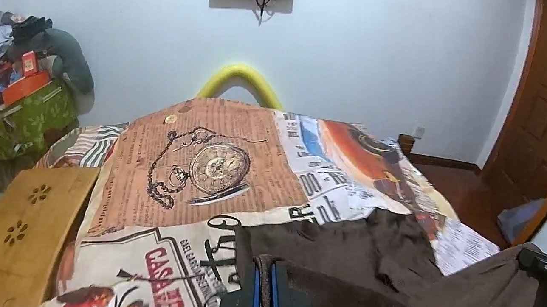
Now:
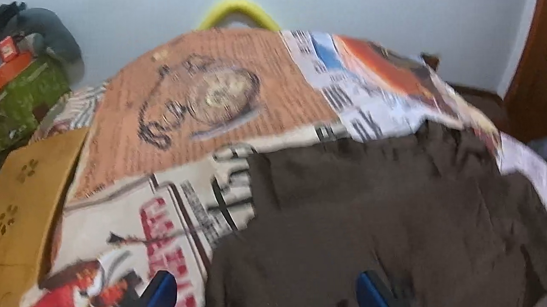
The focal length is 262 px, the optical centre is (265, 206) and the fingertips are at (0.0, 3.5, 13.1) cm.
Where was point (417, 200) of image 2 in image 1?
[350, 272]
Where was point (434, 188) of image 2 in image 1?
[365, 264]
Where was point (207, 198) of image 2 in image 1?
[200, 254]
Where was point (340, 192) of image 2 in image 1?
[298, 262]
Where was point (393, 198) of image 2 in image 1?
[335, 270]
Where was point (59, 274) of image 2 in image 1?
[74, 293]
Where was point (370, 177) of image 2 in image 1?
[322, 253]
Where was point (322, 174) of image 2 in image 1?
[287, 247]
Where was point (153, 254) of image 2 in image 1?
[156, 290]
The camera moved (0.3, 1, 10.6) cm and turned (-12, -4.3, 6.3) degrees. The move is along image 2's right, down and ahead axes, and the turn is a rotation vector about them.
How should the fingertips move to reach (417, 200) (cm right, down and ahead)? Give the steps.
Same point in image 1: (350, 272)
Lens distortion: too large to triangulate
Depth ≈ 19.9 cm
Right of the camera ≈ 13.1 cm
Down from the camera ≈ -0.5 cm
From the fingertips = (right, down, depth) - fingertips = (13.1, -0.5, 19.9) - (0.0, 3.5, 13.1) = (13.1, -4.0, 6.8) cm
Is that point where the fingertips would close? no
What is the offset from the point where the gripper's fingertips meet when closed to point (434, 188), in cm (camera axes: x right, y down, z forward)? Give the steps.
Same point in image 1: (365, 264)
Lens distortion: too large to triangulate
Depth ≈ 20.0 cm
Right of the camera ≈ 15.3 cm
Down from the camera ≈ -1.6 cm
From the fingertips = (right, down, depth) - fingertips = (15.3, -1.6, 20.0) - (0.0, 3.5, 13.1) = (15.3, -5.1, 6.9) cm
Is that point where the fingertips would close? no
